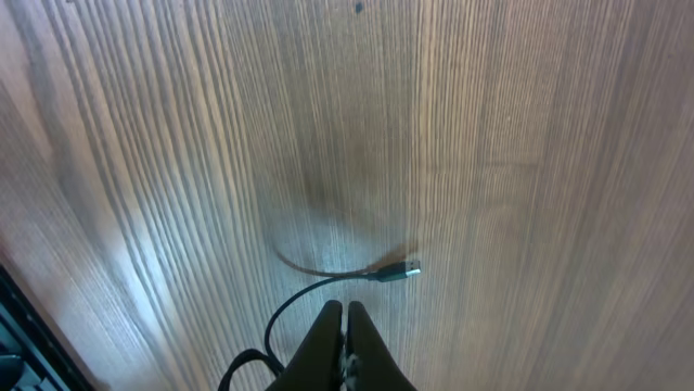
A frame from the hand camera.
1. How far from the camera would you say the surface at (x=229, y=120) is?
roughly 24.6 cm
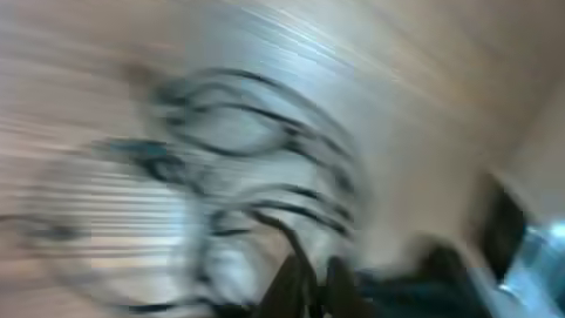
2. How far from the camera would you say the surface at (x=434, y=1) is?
roughly 40.6 cm
